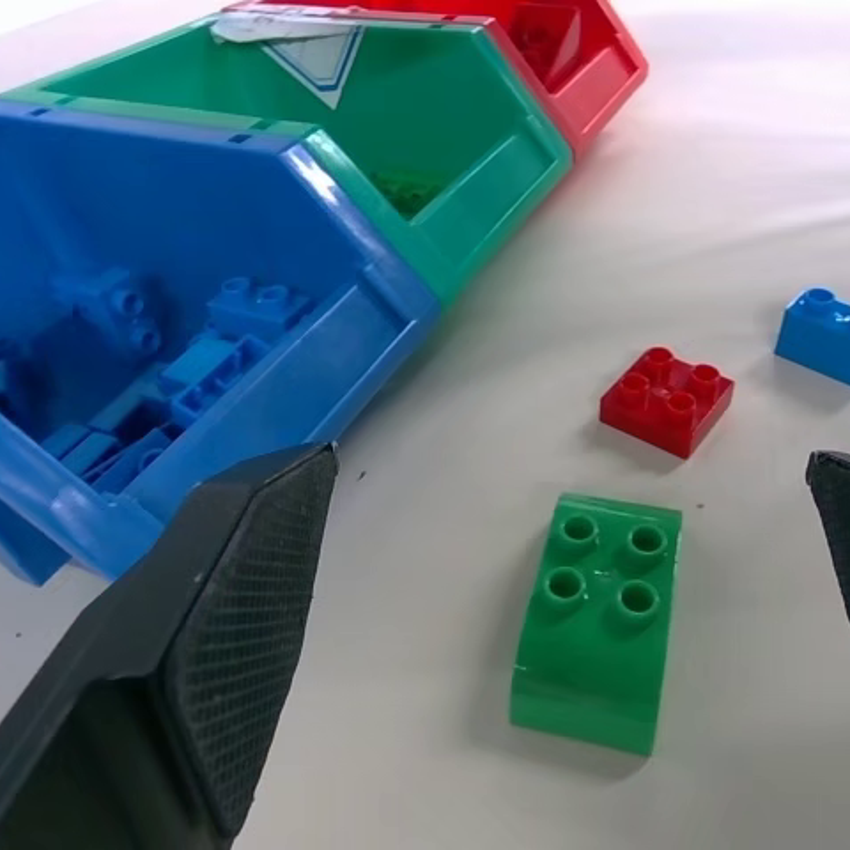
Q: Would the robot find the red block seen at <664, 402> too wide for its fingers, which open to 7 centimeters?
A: nope
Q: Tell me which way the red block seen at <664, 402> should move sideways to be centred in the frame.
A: left
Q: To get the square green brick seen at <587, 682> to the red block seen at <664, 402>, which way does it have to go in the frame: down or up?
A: up
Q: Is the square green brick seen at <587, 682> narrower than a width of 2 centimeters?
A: nope
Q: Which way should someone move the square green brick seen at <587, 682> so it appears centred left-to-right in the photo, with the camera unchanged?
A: left
